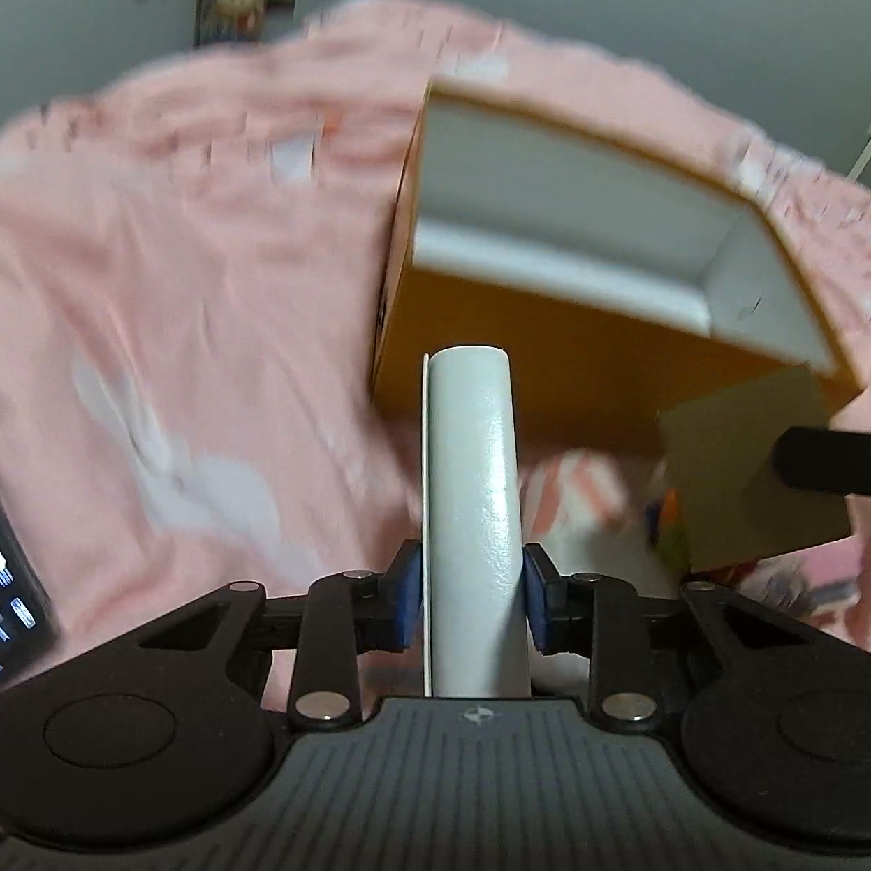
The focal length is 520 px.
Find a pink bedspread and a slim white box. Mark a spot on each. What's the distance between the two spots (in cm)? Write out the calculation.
Pink bedspread: pixel (162, 278), depth ~ 21.0 cm
Slim white box: pixel (469, 494), depth ~ 14.0 cm
Offset in the image plane ~ 17.4 cm
Depth offset = 21.0 - 14.0 = 7.0 cm
Straight-line distance = sqrt(offset in the image plane**2 + depth offset**2) = sqrt(17.4**2 + 7.0**2) = 18.8 cm
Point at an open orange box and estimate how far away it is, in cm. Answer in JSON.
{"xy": [546, 355], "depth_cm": 21.8}
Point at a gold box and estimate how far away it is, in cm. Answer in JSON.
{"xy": [742, 480], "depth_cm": 16.1}
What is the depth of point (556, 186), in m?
0.37
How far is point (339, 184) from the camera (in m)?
0.38
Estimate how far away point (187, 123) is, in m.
0.37
